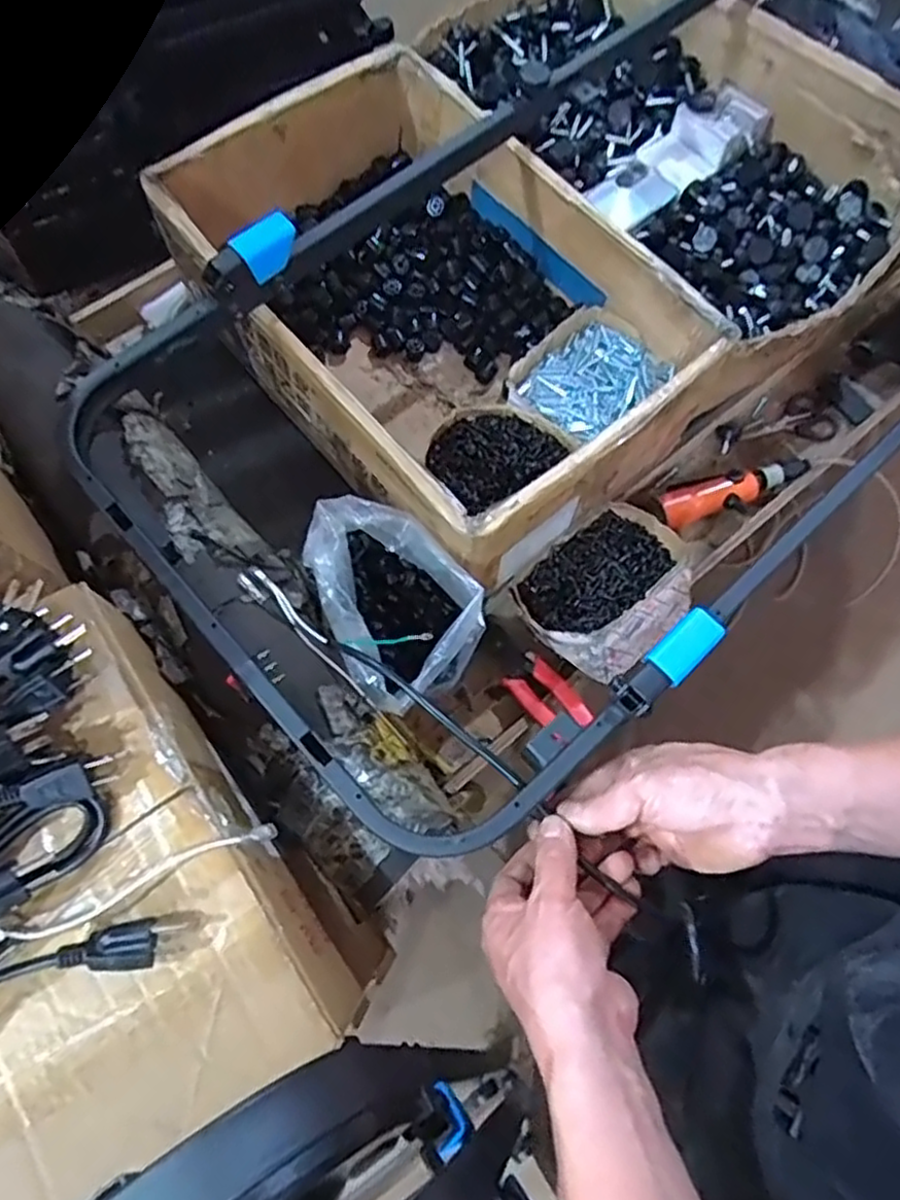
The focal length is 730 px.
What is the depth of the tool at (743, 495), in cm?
83.4
